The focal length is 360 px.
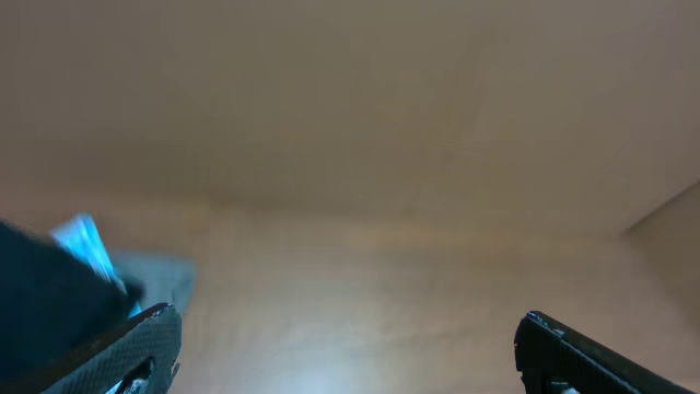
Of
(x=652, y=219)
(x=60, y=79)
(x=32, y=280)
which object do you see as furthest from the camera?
(x=652, y=219)

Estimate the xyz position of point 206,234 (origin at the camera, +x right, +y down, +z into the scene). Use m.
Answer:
(-0.271, 0.069, 0.661)

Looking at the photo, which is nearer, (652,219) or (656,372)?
(656,372)

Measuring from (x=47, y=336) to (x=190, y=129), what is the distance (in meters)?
0.320

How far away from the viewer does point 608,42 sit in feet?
1.627

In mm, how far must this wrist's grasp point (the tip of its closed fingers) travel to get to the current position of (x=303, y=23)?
422

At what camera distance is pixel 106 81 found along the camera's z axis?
0.473 m

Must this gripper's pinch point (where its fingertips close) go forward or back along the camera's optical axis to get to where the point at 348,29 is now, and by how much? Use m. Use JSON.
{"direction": "forward", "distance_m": 0.349}

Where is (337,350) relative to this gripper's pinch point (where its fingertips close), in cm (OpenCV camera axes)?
(-2.2, 22.1, 49.6)

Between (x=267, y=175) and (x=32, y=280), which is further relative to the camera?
(x=267, y=175)

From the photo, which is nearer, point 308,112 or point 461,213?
point 308,112

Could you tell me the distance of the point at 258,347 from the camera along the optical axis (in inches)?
22.08

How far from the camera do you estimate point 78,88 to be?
477 millimetres

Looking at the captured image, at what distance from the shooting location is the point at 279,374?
543mm

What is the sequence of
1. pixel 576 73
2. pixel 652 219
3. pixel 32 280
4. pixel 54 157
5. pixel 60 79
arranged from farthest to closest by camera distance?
pixel 652 219
pixel 54 157
pixel 576 73
pixel 60 79
pixel 32 280

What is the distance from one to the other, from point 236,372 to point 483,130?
56.1 cm

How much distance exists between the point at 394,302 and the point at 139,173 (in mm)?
520

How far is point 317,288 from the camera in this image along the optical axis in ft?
2.142

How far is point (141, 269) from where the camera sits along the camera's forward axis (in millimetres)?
511

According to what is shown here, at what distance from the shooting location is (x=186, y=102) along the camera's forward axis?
51.2 cm

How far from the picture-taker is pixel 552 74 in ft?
1.759

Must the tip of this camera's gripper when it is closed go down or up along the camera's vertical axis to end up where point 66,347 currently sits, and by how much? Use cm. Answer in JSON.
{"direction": "down", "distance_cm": 12.5}

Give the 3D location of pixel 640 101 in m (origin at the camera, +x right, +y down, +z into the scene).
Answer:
(0.492, -0.165, 0.598)

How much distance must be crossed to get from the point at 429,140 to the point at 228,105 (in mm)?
337

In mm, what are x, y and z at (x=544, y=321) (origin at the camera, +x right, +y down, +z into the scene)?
(46, 30, 85)

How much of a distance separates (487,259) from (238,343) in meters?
0.556

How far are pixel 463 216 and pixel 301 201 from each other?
0.387m
